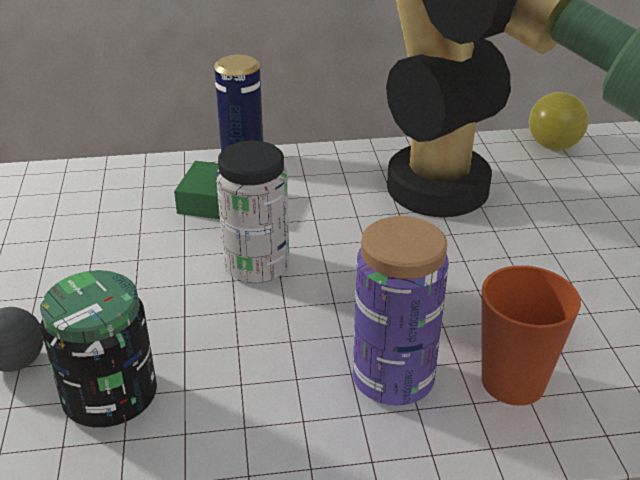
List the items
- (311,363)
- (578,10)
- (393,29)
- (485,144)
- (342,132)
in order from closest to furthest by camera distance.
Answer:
(578,10) → (311,363) → (485,144) → (393,29) → (342,132)

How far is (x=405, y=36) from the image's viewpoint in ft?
2.782

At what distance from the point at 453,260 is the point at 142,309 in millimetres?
349

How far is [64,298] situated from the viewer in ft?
2.026

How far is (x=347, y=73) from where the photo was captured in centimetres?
134.7

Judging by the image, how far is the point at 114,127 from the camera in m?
1.345

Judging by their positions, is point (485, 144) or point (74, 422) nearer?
point (74, 422)

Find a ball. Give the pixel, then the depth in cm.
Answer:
(558, 121), 98.0 cm

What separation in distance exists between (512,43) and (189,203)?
72.4 cm

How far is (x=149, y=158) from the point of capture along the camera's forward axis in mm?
1010

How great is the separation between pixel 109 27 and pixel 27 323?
0.695 m

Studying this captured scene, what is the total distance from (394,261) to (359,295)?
0.054 meters

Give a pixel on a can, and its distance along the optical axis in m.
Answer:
(238,99), 0.922 m

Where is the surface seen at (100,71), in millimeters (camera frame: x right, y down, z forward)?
(-354, -271, 1285)

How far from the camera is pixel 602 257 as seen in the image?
33.18 inches

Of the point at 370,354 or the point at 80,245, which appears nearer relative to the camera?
the point at 370,354

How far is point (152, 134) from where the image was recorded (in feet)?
4.470

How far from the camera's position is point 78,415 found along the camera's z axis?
643mm

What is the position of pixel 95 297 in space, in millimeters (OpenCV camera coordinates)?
(-174, 45, 619)
